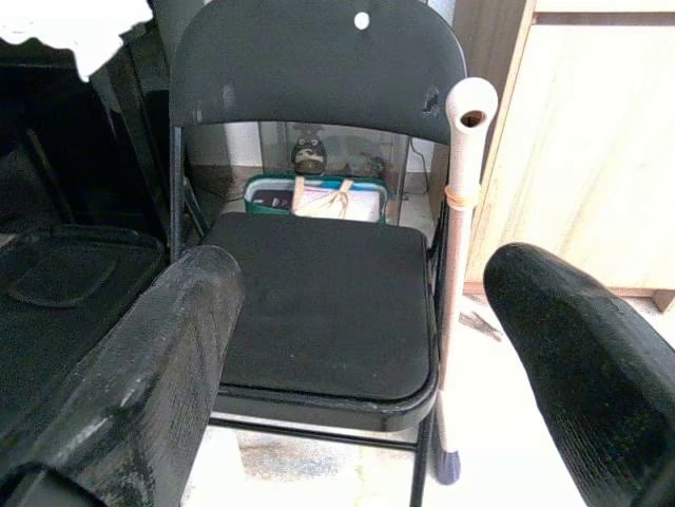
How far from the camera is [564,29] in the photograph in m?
0.69

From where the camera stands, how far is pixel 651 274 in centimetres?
103.8

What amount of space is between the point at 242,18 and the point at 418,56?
24.1 cm

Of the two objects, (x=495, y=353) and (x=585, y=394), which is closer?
(x=585, y=394)

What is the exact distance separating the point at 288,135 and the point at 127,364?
126.3 centimetres

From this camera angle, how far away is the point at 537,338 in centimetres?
8.4

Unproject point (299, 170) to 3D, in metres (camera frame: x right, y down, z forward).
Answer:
(-0.122, -0.245, 1.251)

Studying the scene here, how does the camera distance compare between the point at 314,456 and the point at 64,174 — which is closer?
the point at 314,456

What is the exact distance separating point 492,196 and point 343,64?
0.48m

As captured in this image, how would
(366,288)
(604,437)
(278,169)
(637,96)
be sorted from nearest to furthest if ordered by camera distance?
1. (604,437)
2. (366,288)
3. (637,96)
4. (278,169)

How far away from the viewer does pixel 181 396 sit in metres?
0.07

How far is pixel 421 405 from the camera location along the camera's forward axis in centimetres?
48.4

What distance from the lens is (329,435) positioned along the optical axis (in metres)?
0.69

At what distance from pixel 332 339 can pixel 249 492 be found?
0.42 metres

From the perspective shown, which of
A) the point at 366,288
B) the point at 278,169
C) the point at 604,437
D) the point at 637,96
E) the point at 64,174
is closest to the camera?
the point at 604,437

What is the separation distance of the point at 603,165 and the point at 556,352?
93.9 cm

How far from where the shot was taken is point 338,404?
477 millimetres

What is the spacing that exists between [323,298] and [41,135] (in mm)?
727

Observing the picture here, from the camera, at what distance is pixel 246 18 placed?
1.879 feet

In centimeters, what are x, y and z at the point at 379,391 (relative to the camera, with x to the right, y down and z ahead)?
(4.3, 15.4, 48.8)

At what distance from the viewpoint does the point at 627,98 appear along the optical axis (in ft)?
2.52

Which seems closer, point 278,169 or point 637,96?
point 637,96

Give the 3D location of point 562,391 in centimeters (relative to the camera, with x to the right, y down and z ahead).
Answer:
(3.9, 2.4, 7.6)
